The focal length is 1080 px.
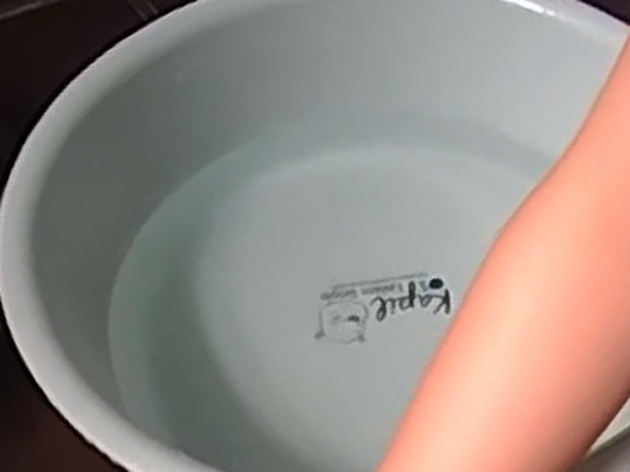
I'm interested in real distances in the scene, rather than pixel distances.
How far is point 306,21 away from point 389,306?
0.608ft

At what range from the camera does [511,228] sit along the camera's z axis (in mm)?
390

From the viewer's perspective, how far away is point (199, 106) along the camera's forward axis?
0.675m

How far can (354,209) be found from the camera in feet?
2.356

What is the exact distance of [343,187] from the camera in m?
0.716

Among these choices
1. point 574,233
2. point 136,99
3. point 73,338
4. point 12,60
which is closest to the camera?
point 574,233

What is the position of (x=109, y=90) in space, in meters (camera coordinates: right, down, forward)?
(-0.117, -0.083, 0.635)

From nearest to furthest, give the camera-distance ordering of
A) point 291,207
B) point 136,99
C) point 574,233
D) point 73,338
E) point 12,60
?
point 574,233, point 73,338, point 136,99, point 291,207, point 12,60

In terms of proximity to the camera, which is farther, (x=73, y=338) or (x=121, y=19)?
(x=121, y=19)

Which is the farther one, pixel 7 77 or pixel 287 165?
pixel 7 77

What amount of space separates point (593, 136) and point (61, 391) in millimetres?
261

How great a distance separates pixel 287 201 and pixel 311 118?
0.057 m

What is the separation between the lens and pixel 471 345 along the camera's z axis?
1.235ft

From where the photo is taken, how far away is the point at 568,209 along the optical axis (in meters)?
0.372

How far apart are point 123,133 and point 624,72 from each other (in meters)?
0.352

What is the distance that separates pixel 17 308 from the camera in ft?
1.736

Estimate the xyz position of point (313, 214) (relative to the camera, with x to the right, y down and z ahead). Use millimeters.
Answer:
(-1, -14, 716)

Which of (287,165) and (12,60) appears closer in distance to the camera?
(287,165)

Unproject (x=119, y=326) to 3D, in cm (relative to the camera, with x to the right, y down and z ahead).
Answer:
(-11.8, 5.6, 67.3)

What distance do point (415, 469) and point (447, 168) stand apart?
1.220 ft

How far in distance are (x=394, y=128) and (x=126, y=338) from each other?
0.711 feet

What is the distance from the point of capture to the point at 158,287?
2.239ft

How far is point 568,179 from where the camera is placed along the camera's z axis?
379 mm
